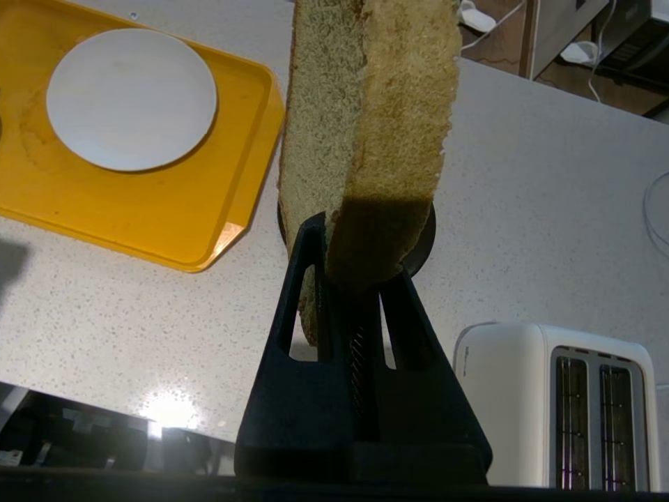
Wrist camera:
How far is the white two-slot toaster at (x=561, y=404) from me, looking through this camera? ~40.6 cm
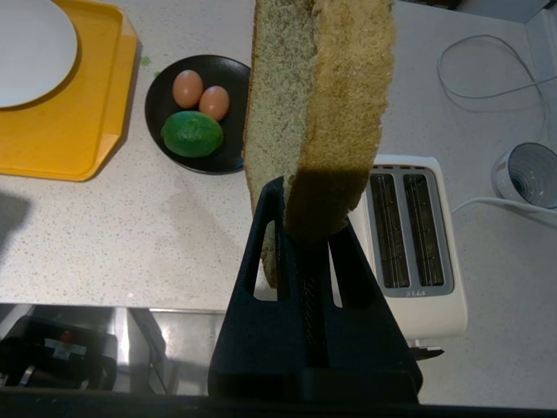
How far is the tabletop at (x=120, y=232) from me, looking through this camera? ~50.8 cm
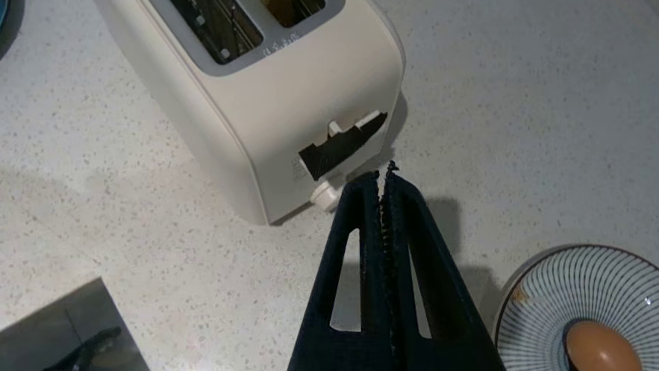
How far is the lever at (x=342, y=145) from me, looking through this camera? ~26.9 cm
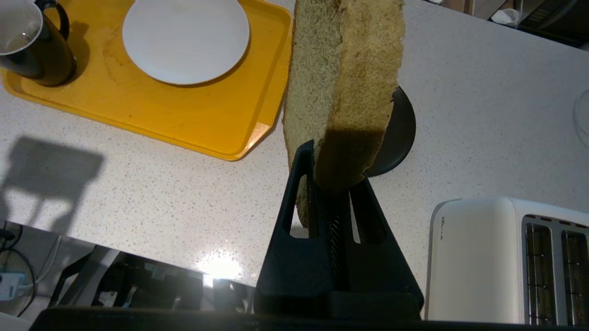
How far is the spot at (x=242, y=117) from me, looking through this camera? ~48.7 cm
